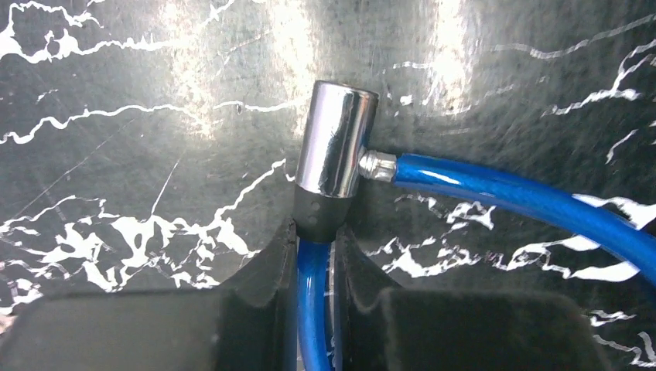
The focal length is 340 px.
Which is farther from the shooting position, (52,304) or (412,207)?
(412,207)

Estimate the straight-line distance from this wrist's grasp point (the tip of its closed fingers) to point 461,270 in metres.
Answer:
0.068

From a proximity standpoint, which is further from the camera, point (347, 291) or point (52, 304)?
point (347, 291)

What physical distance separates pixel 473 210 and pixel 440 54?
6.5cm

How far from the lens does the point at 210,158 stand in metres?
0.150

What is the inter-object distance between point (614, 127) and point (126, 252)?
0.734 ft

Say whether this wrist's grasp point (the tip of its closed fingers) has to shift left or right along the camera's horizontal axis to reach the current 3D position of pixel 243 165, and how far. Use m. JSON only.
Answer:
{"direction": "left", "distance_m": 0.033}

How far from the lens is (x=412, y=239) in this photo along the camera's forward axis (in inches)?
5.86

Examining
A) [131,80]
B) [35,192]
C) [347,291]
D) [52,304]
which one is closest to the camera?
[52,304]

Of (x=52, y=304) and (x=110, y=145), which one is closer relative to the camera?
(x=52, y=304)

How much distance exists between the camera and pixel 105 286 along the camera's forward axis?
0.179m

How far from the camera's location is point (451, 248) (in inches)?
5.81

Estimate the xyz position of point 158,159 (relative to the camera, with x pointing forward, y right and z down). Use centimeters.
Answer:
(15.3, -7.5, -1.3)

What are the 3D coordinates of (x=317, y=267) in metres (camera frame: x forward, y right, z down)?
(0.138, -0.002, 0.033)

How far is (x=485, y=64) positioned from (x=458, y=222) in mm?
64

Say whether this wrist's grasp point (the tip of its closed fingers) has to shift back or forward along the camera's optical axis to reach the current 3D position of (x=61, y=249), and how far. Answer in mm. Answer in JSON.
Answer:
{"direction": "forward", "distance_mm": 27}

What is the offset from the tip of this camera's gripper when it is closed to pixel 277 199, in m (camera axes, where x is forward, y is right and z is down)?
(0.002, -0.018, -0.013)

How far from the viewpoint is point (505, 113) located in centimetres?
12.9

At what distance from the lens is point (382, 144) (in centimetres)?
13.8

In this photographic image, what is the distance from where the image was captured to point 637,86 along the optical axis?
0.395 feet

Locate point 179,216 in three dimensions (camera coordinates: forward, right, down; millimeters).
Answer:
(161, -68, 13)

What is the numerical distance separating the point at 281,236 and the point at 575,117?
0.120 metres

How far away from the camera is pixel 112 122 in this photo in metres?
0.151

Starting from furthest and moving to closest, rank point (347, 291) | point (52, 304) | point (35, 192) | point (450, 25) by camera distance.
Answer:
point (35, 192) > point (450, 25) > point (347, 291) > point (52, 304)

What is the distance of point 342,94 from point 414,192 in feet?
0.179

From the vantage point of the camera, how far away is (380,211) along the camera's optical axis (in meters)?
0.147

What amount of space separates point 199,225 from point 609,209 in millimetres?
178
